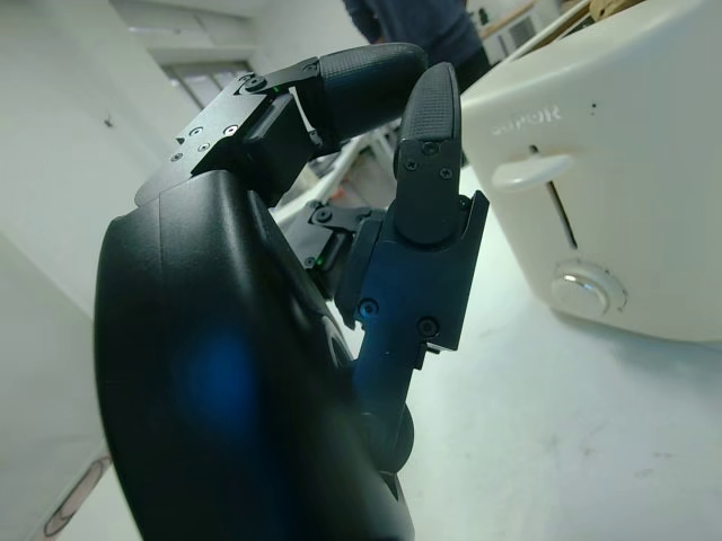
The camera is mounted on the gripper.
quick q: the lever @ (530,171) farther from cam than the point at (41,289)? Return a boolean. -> false
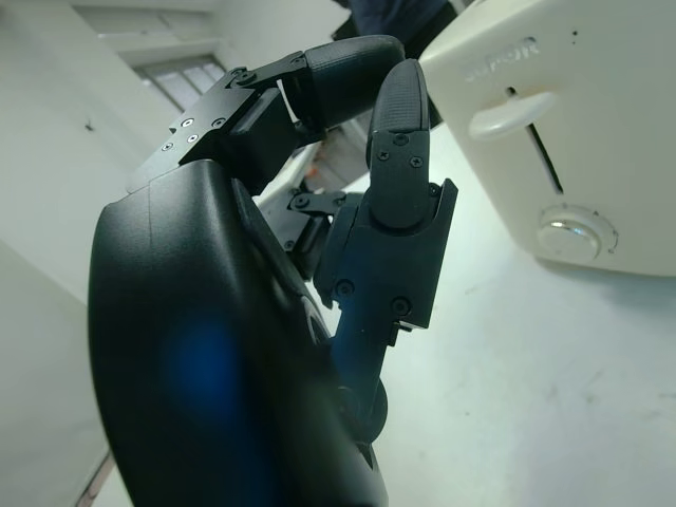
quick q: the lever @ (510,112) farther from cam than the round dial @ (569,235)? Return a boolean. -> false
